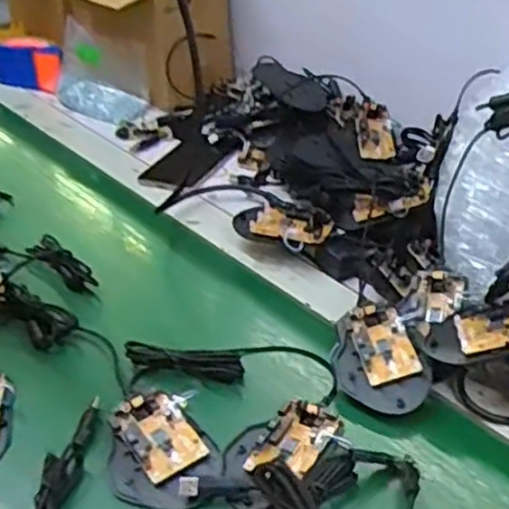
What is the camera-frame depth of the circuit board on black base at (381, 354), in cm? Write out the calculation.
Edges: (382, 304), (383, 416)
True span across the view ≈ 9.3 cm
Span in the image = √((383 − 382)² + (416 − 304)²) = 112 px
Focal length ≈ 700 px
Depth = focal length × true span ÷ span in the image = 700 × 9.3 ÷ 112 = 58.1 cm
